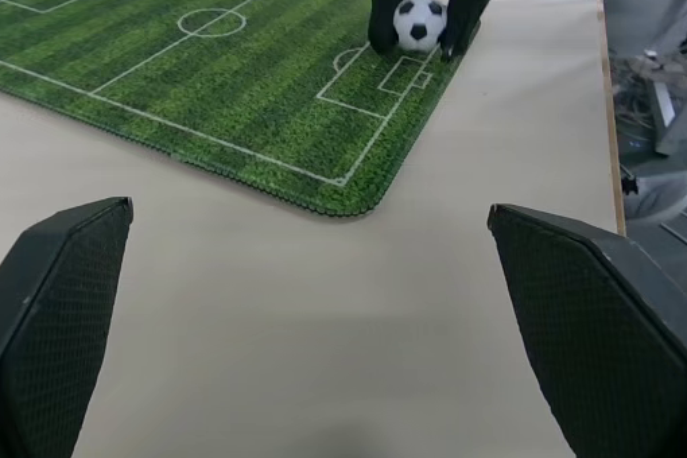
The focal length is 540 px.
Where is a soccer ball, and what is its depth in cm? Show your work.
Location: (422, 16)
Edge pixels: (394, 23), (445, 23)
Apparent size = 445 - 394 = 51 px
True size: about 2.2 cm
Depth = focal length * true size / apparent size = 540 * 2.2 / 51 = 23.3 cm
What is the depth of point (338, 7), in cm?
28.7
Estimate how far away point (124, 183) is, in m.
0.168
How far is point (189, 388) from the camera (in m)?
0.107
